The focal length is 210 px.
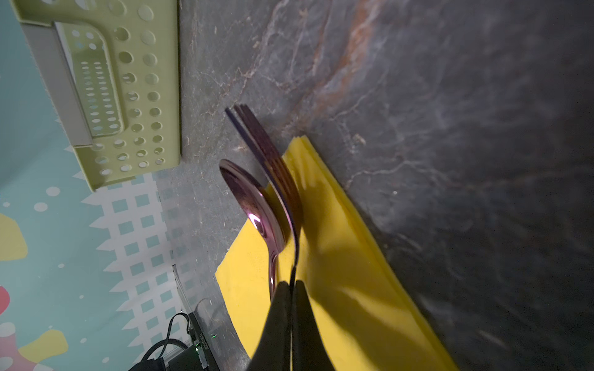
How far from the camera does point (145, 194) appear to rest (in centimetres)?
59.3

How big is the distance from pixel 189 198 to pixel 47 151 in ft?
1.544

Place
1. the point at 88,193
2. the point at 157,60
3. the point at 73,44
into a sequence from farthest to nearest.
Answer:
1. the point at 88,193
2. the point at 73,44
3. the point at 157,60

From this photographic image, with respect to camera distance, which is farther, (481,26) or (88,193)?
(88,193)

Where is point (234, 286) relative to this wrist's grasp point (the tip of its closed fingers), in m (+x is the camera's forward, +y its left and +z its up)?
(0.090, 0.049, -0.040)

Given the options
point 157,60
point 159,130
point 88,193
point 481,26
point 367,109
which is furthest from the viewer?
point 88,193

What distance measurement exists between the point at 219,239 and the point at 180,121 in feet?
0.403

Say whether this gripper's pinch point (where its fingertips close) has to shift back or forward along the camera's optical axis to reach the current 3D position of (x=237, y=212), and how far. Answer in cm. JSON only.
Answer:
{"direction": "forward", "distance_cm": 5.9}

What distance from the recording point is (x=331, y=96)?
7.0 centimetres

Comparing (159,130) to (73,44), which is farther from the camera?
(73,44)

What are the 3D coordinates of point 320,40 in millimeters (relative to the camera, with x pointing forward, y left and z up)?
(69, -9, 42)

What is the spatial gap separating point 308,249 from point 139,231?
0.678 metres

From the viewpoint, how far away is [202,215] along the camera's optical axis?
236mm

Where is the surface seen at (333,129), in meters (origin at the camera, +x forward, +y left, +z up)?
(0.072, -0.015, 0.016)

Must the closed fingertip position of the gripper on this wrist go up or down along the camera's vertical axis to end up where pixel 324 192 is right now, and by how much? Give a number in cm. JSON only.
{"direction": "up", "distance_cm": 4.5}

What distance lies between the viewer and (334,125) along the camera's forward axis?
71 millimetres

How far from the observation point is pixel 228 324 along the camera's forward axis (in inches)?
9.70

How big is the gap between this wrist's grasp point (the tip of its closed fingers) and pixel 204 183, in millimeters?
142

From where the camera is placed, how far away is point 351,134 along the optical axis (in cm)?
6.7

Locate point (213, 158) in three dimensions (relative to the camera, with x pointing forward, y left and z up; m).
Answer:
(0.168, 0.062, 0.015)

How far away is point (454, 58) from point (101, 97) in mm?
400

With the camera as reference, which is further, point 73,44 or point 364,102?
point 73,44

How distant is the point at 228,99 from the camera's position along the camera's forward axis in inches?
5.02

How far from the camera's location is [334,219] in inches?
3.00

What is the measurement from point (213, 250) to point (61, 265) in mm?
552

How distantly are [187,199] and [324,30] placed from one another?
10.45 inches

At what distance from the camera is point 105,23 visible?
13.6 cm
